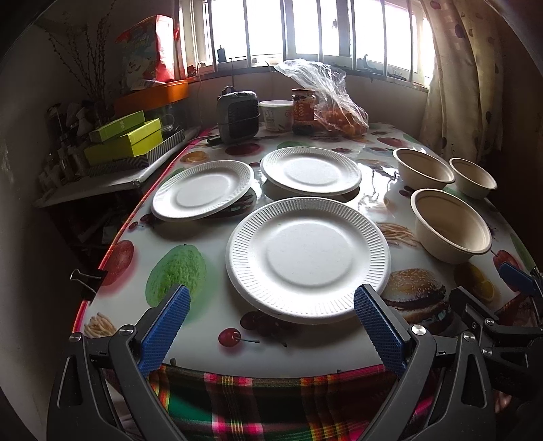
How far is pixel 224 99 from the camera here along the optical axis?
422 mm

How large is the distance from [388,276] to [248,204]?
0.21m

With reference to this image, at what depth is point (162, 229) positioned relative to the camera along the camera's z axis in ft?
0.88

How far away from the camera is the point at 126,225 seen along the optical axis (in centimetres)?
28.2

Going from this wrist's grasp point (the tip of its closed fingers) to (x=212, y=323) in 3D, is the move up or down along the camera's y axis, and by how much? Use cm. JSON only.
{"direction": "down", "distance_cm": 5.0}

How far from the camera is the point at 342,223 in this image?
0.816 feet

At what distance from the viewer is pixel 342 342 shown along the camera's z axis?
0.479 ft

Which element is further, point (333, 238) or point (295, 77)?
point (295, 77)

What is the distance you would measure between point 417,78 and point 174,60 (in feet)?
3.49

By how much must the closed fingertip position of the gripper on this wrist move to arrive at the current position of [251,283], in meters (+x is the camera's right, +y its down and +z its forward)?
(-0.017, 0.016, 0.056)

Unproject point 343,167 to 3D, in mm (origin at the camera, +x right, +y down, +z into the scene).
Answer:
(136, -112, 359)

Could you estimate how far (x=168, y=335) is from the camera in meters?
0.08

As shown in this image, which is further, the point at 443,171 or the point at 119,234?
the point at 443,171

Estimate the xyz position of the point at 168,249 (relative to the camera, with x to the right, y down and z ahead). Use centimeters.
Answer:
(-12.7, 2.7, 23.9)

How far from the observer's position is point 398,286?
17.9 cm

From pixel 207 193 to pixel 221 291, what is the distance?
7.03 inches

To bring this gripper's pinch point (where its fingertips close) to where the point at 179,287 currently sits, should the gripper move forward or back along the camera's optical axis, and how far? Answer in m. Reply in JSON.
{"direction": "back", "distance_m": 0.029}

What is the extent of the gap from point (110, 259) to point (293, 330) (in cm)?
25.8

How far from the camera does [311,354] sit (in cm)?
14.2

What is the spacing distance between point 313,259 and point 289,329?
0.08m

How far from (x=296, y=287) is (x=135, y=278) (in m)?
0.18

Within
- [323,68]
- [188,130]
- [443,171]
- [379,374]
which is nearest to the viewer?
[379,374]

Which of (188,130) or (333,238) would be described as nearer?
(333,238)

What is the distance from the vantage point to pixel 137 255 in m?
0.23

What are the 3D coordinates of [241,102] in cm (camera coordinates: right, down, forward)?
(-7.0, -30.7, 44.5)

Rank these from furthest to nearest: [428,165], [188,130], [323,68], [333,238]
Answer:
[188,130], [323,68], [428,165], [333,238]

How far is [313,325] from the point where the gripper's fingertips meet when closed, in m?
0.07
